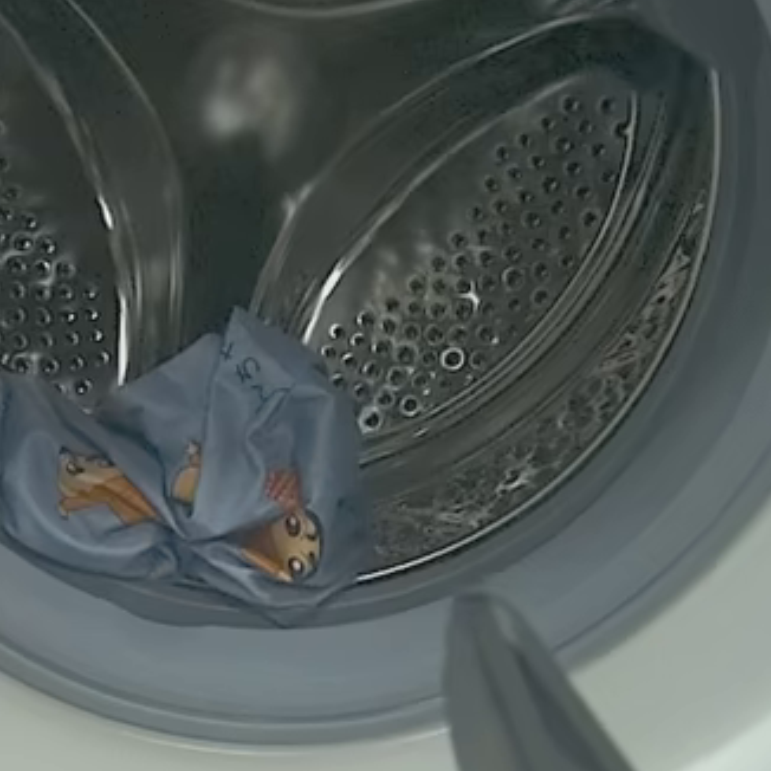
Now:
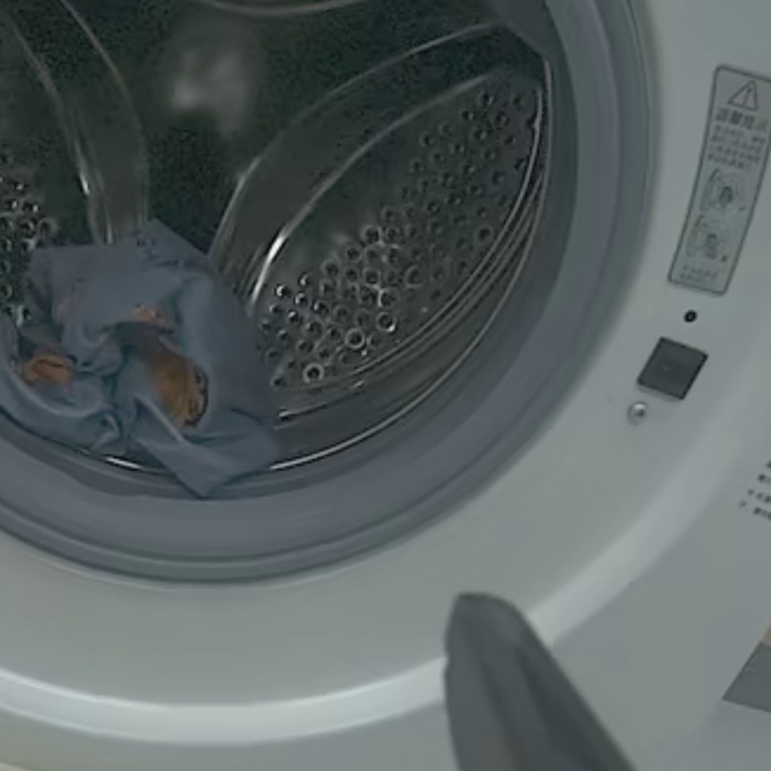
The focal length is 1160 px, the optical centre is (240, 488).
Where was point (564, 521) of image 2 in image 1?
[746, 658]
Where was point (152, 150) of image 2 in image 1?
[185, 176]
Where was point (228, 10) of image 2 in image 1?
[268, 13]
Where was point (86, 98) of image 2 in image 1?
[103, 123]
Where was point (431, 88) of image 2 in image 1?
[507, 96]
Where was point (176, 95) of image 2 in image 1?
[210, 114]
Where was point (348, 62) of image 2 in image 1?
[412, 70]
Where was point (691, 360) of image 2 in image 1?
out of view
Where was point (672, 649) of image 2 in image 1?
out of view
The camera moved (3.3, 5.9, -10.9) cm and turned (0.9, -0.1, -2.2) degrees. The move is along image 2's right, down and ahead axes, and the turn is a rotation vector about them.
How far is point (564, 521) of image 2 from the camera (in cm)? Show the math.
In image 1: (746, 658)
Lens distortion: small
Without the rotation = (746, 658) rotated by (-0.9, 0.1, 2.2) degrees = (742, 696)
Disparity in x = 742 - 564 = 178 px
Pixels from centre = 742 - 240 = 502 px
Depth = (focal length × move right - pixels from centre × move ahead) / disparity = (1160 × 3.3 - 502 × (-10.9)) / 178 = (3828 - (-5471.8)) / 178 = 9299.8 / 178 = 52.2 cm
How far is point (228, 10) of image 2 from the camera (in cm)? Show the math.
In image 1: (268, 13)
Lens distortion: small
Without the rotation = (268, 13) rotated by (-0.9, 0.1, 2.2) degrees = (288, 36)
Disparity in x = 288 - 228 = 60 px
Pixels from centre = 288 - 240 = 48 px
Depth = (focal length × move right - pixels from centre × move ahead) / disparity = (1160 × 3.3 - 48 × (-10.9)) / 60 = (3828 - (-523.2)) / 60 = 4351.2 / 60 = 72.5 cm
